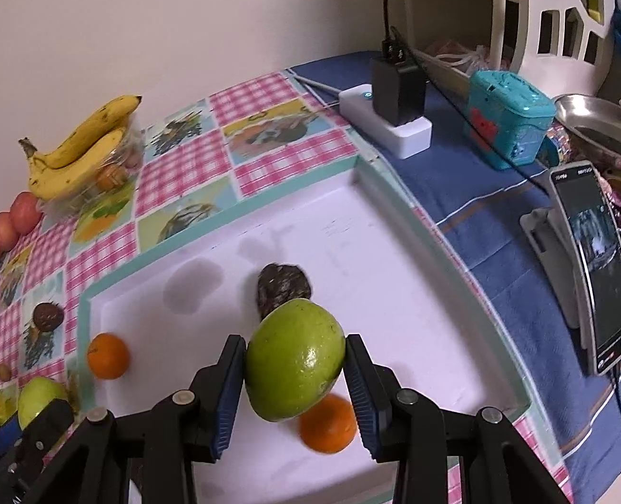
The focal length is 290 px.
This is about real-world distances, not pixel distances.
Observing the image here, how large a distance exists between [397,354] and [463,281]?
0.205 feet

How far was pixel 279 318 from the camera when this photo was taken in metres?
0.105

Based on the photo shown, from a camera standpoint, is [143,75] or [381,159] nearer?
[381,159]

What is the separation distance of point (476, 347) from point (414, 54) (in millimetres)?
498

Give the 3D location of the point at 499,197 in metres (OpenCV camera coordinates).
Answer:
(0.173, -0.052, 0.224)

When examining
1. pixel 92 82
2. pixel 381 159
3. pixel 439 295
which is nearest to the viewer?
pixel 439 295

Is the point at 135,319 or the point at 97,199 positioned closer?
the point at 135,319

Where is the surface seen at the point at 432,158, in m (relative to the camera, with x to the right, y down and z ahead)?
(0.122, -0.094, 0.264)

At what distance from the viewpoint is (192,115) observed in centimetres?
39.3

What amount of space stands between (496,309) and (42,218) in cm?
65.6

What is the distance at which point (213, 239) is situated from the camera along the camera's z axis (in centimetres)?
23.8

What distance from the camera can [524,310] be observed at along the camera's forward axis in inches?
6.66

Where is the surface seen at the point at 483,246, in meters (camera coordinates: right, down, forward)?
(0.137, -0.006, 0.202)

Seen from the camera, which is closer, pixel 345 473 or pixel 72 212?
pixel 345 473

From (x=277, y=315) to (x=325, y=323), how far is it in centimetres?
1.8

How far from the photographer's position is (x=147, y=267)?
0.227m

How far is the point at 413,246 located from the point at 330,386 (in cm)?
13.6

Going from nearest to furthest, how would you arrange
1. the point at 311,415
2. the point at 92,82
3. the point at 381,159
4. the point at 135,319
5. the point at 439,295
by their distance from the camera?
the point at 311,415 → the point at 439,295 → the point at 135,319 → the point at 381,159 → the point at 92,82

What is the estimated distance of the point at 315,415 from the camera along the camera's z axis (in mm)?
135

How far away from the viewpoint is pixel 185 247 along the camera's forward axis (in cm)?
23.2

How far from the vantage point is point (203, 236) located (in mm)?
233

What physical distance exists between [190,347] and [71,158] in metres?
0.338

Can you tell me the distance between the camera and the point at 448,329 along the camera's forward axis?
17.5cm
